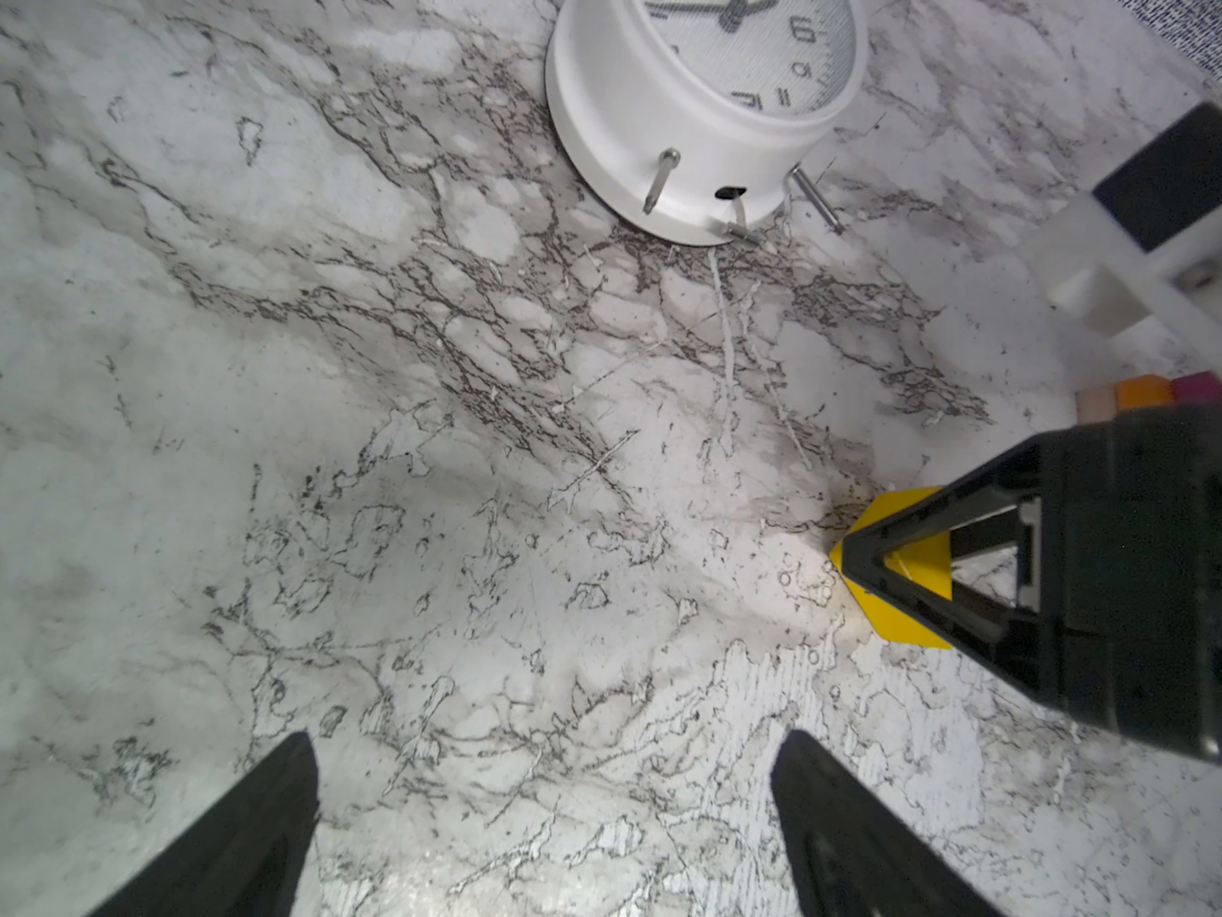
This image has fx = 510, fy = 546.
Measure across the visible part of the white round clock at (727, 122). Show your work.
Real size ≈ 9.7 cm
Edges: (554, 122), (832, 122)
Size in pixels = 832 - 554 = 278 px
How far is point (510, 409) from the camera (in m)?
0.185
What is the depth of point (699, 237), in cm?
20.7
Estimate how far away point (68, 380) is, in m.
0.149
